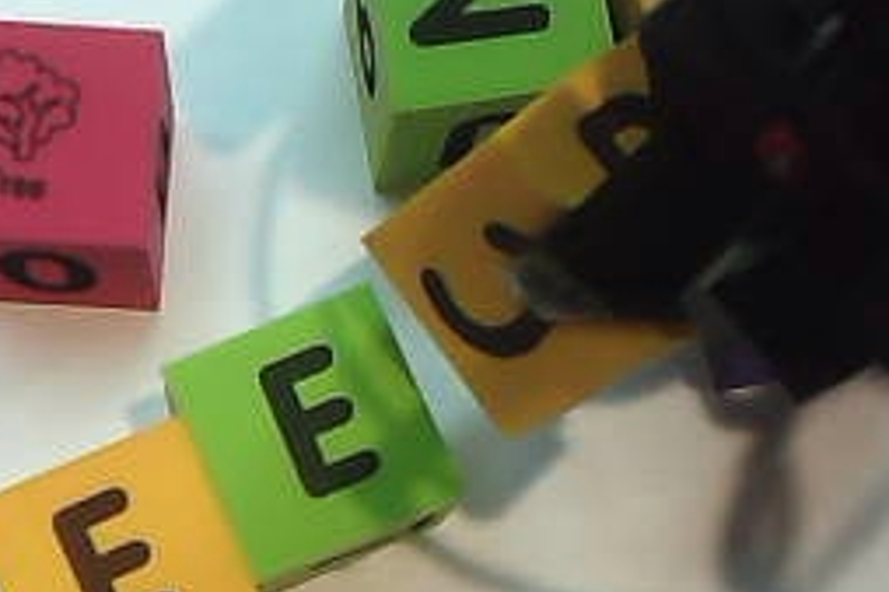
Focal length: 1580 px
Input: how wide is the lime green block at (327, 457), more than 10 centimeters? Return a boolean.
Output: false
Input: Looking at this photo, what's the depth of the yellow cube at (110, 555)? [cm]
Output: It's roughly 33.1 centimeters from the lens.
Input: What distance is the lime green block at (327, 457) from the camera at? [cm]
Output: I'd estimate 33.4 centimeters.
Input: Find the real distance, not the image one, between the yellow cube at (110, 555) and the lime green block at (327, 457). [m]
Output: The distance is about 0.050 meters.
